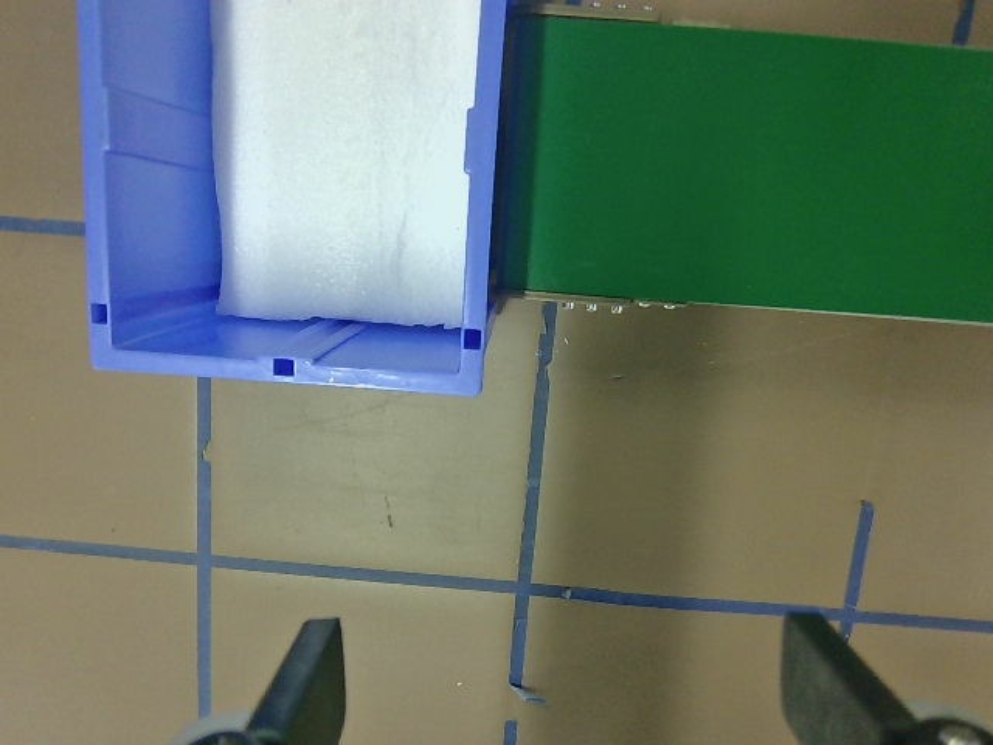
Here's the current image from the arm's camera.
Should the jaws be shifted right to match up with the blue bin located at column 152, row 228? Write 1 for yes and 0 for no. 0
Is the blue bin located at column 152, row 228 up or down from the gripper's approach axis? You'd move up.
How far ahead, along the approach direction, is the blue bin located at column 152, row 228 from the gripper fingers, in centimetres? About 24.7 cm, forward only.
